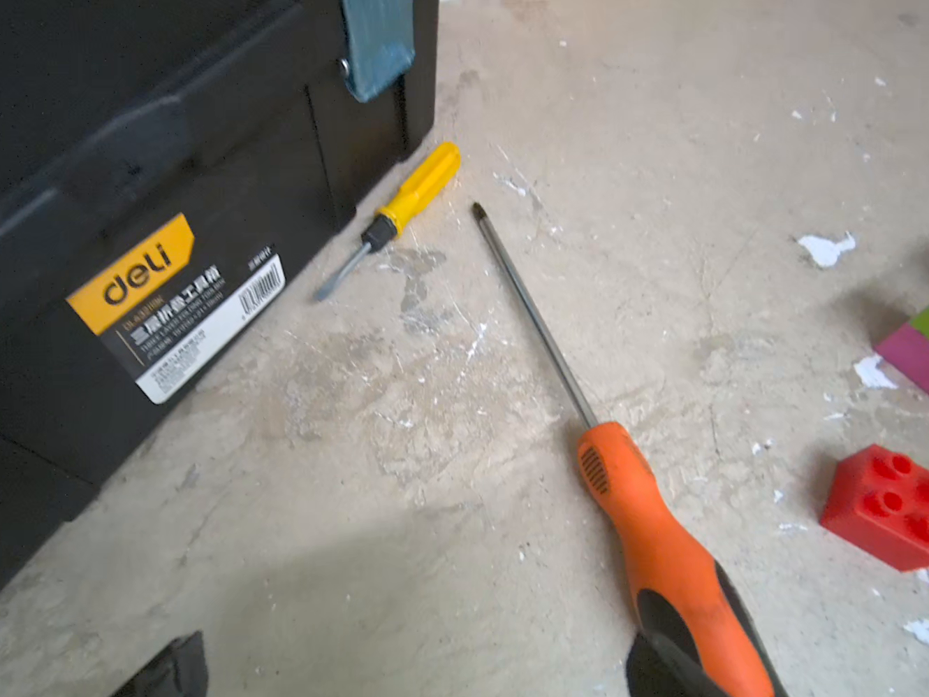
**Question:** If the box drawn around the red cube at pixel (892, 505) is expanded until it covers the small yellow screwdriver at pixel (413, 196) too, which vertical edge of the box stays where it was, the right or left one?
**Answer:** Right.

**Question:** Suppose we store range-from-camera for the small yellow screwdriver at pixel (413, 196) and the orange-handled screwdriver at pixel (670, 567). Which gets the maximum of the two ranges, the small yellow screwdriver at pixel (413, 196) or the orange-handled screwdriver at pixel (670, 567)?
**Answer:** The small yellow screwdriver.

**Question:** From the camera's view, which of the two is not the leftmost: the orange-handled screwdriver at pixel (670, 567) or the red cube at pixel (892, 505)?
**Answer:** The red cube.

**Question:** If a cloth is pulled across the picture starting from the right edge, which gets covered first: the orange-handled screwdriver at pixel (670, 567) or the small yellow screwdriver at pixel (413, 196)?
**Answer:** The orange-handled screwdriver.

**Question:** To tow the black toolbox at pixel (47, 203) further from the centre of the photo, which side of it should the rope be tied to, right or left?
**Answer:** Left.

